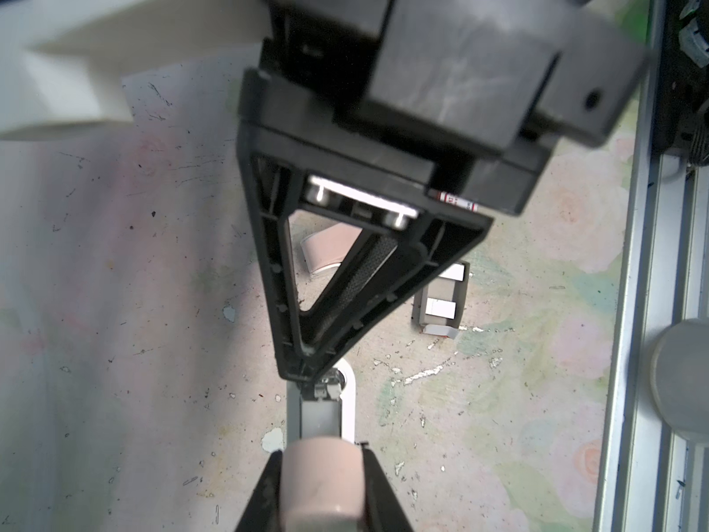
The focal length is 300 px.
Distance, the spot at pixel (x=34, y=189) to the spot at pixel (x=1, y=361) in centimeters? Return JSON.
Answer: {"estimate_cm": 13.4}
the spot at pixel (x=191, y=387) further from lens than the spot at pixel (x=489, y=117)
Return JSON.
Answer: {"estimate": true}
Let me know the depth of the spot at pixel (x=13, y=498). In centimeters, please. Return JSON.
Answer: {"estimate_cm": 18.6}
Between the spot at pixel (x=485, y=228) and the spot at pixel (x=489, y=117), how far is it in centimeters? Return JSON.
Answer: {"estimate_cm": 2.9}
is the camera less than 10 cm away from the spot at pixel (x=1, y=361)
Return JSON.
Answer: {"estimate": false}
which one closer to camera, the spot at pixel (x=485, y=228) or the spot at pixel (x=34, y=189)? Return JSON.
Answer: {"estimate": "spot at pixel (x=485, y=228)"}
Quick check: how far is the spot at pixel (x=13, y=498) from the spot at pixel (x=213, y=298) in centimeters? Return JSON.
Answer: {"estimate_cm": 20.8}
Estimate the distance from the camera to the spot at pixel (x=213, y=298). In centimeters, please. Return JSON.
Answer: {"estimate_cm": 22.8}
